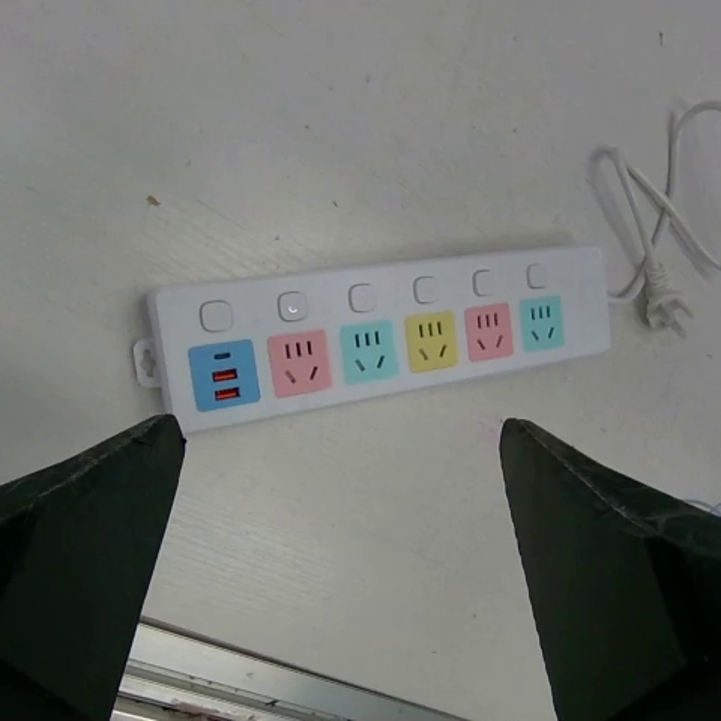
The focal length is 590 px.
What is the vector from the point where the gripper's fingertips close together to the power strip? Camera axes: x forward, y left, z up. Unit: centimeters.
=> (16.6, 5.2, 2.6)
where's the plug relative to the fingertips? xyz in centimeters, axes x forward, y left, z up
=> (29.2, -23.4, 6.0)
